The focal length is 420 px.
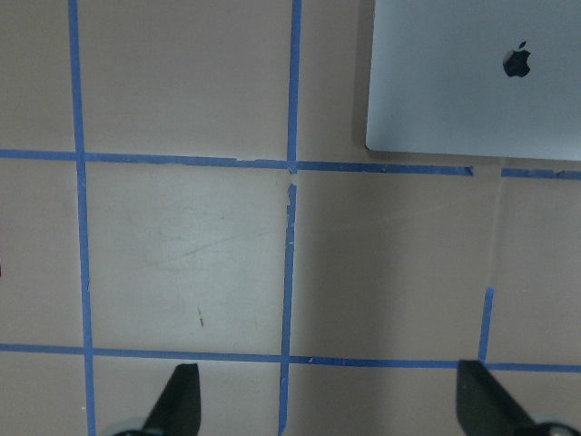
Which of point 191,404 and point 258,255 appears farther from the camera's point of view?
point 258,255

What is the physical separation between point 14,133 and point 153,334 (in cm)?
28.0

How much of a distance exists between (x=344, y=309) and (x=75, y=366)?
13.36 inches

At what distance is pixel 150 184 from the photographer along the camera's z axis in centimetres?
48.2

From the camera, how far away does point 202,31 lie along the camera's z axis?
45.3 centimetres

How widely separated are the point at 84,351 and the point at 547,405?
1.907ft

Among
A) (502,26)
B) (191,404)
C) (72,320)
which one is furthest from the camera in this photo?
(72,320)

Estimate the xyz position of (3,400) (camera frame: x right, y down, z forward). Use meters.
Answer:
(-0.366, 0.228, 0.528)

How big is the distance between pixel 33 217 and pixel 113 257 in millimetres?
103

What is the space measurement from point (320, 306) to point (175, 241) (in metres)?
0.189

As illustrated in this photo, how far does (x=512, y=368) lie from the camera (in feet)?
1.704

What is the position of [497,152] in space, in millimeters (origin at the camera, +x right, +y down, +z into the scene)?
(227, -75, 467)

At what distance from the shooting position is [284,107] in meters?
0.467

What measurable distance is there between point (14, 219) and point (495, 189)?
1.825ft

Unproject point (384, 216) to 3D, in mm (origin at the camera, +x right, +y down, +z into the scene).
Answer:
(106, -4, 488)

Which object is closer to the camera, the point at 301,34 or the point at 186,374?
the point at 186,374

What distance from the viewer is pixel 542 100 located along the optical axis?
458 millimetres

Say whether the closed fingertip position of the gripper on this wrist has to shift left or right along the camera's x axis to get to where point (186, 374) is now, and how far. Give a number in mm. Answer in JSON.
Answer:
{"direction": "left", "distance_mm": 47}

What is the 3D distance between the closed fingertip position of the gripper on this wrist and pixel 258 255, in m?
0.340

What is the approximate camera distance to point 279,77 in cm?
46.1

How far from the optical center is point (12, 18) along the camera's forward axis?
0.452 meters

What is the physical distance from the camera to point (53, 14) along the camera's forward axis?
451 millimetres

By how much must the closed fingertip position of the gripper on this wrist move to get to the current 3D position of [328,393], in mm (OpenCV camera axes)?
(32, 160, 366)

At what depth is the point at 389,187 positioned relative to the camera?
0.482 metres

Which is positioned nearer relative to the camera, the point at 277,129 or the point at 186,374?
the point at 186,374

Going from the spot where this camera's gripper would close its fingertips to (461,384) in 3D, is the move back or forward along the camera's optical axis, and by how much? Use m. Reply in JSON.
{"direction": "back", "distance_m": 0.020}

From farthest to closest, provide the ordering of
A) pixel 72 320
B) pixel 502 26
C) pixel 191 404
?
pixel 72 320 > pixel 502 26 > pixel 191 404
